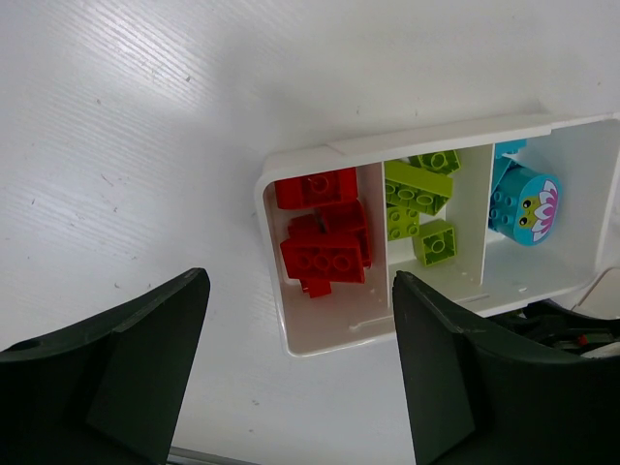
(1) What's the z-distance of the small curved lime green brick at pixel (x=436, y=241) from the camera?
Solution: The small curved lime green brick at pixel (x=436, y=241) sits about 13.8 inches away.
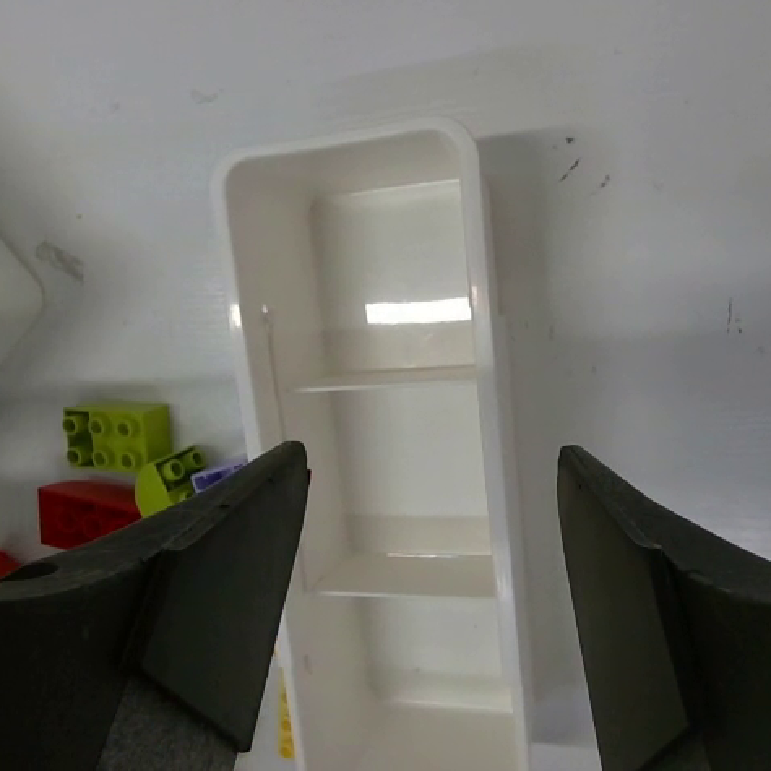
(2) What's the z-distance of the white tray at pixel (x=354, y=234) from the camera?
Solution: The white tray at pixel (x=354, y=234) sits about 10.9 inches away.
